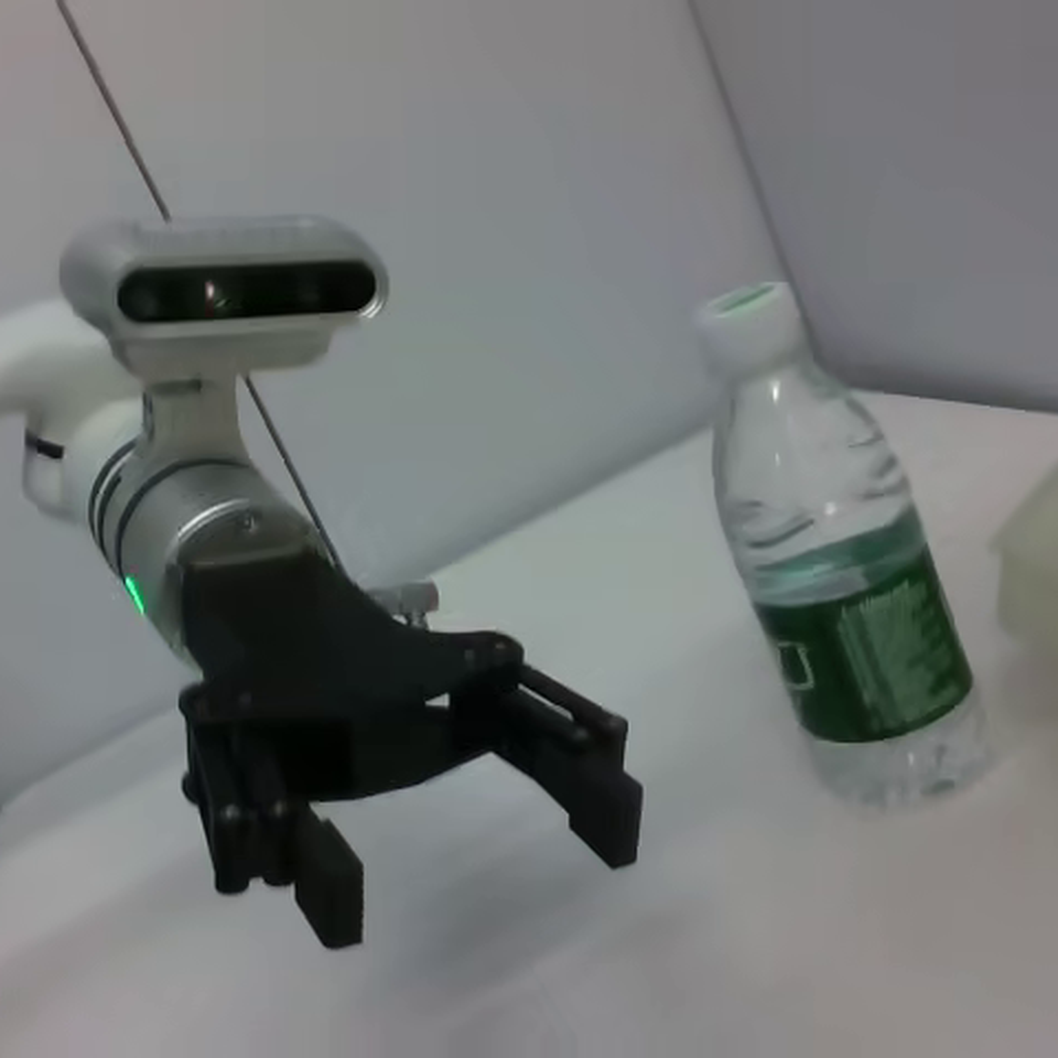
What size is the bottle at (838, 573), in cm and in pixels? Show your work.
Physical size: about 17.7 cm
Opposite edges: (743, 289), (914, 801)
Size in the image = sqrt((914 - 743)^2 + (801 - 289)^2) = 540 px
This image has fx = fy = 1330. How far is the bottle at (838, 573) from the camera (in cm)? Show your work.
Depth = focal length * physical size / size in the image = 1330 * 17.7 / 540 = 43.6 cm
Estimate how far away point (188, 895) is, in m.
0.614
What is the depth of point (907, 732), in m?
0.427
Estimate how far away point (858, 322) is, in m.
0.866
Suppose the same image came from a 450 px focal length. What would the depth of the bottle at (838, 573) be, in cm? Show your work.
Depth = focal length * physical size / size in the image = 450 * 17.7 / 540 = 14.8 cm
